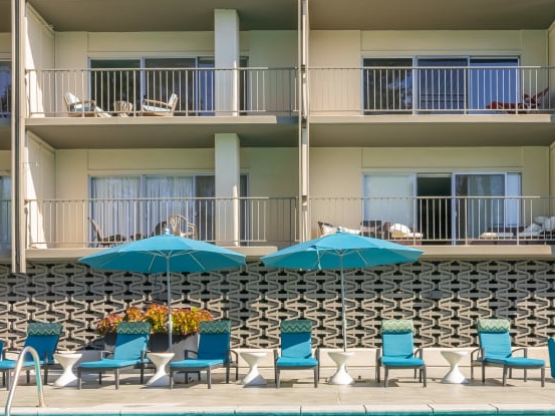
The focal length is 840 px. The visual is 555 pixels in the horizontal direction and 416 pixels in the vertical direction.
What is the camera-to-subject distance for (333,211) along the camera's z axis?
18195 mm

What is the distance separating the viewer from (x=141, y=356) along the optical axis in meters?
13.1

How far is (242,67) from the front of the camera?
18.4 meters

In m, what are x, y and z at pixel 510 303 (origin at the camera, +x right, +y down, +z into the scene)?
(4.75, 1.95, 16.81)

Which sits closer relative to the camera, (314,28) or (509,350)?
(509,350)

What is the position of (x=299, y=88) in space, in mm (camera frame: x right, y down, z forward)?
(444, -2374, 16593)

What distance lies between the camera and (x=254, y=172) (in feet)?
61.1

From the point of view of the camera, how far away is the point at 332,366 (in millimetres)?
15821

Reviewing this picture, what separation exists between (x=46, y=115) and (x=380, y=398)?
10.9 m

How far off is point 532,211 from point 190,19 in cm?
854

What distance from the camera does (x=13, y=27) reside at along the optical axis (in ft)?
56.4

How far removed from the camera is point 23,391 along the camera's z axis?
12.4 m

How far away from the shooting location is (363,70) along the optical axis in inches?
735

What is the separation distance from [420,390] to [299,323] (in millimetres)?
2234

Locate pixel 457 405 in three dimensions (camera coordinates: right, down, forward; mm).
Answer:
(2176, 2394, 10025)

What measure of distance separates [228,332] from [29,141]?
22.8ft

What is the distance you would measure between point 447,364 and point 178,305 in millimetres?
5571

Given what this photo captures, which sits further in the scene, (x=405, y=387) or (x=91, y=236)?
(x=91, y=236)

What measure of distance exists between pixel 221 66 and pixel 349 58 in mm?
3028

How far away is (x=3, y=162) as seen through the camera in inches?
748
